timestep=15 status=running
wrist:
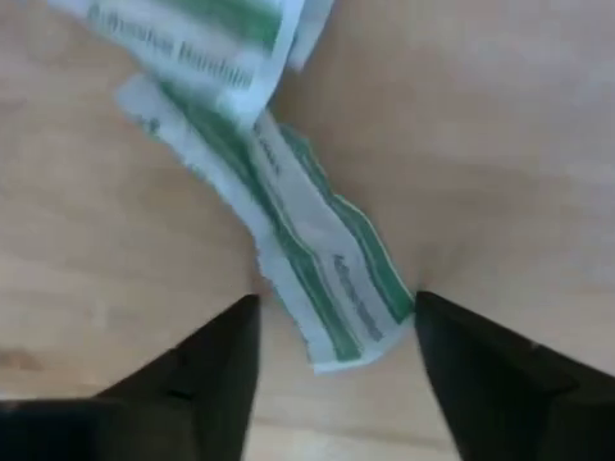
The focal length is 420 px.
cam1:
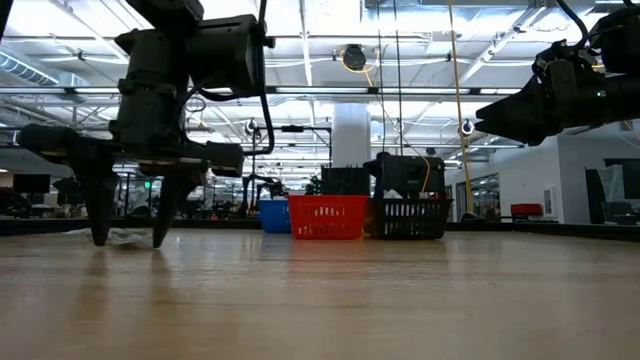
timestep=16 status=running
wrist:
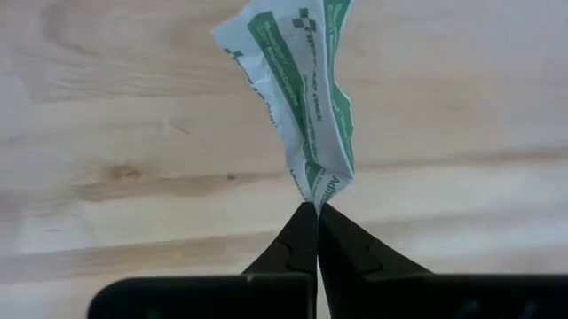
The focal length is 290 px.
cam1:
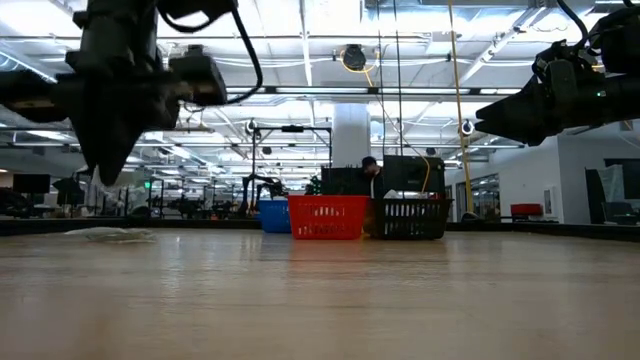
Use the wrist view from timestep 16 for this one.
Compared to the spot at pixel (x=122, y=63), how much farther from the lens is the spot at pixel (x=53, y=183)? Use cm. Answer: About 2.7 cm
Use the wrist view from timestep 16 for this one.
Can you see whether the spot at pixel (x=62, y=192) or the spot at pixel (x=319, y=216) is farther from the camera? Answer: The spot at pixel (x=62, y=192)
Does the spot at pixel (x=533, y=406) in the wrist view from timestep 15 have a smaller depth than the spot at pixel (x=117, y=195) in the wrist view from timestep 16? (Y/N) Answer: Y
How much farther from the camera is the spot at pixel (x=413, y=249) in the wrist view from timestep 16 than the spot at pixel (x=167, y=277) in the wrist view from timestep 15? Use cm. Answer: 10.1 cm
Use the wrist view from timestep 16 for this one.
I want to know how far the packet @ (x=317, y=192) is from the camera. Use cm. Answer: About 10.4 cm
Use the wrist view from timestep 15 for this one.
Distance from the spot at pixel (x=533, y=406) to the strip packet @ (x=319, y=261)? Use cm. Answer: About 5.4 cm
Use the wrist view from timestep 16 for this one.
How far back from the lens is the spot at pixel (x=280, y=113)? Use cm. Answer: About 10.0 cm
